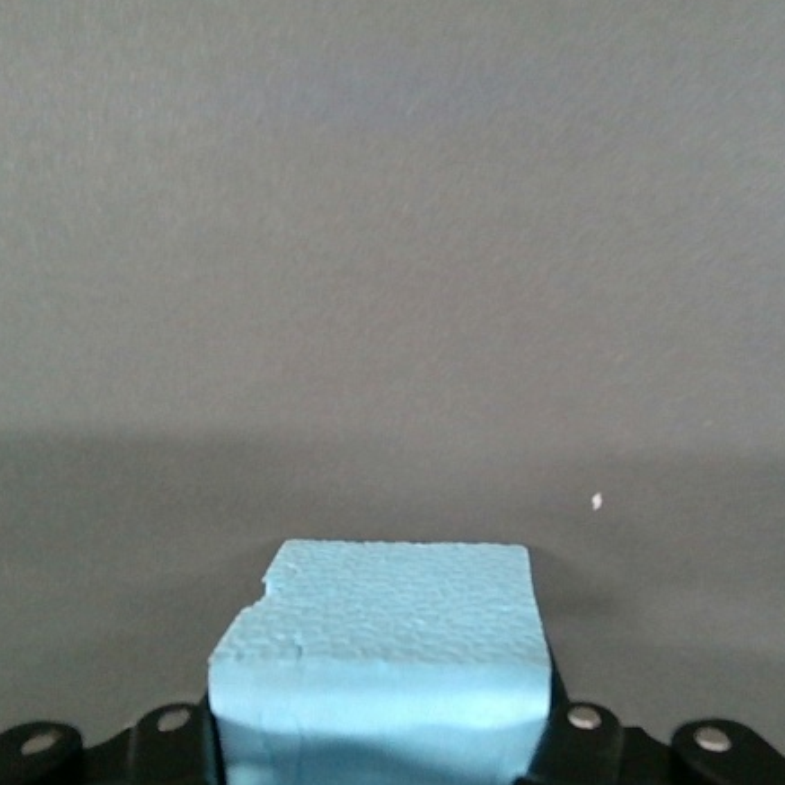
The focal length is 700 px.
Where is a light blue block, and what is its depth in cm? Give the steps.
Pixel: (381, 687)
Opposite edges: (211, 695), (548, 695)
Apparent span = 548 - 211 = 337 px
Physical span: about 5.4 cm
Distance = focal length * physical span / apparent span = 700 * 5.4 / 337 = 11.2 cm
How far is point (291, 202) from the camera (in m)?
0.16
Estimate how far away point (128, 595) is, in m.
0.17
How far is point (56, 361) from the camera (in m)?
0.17
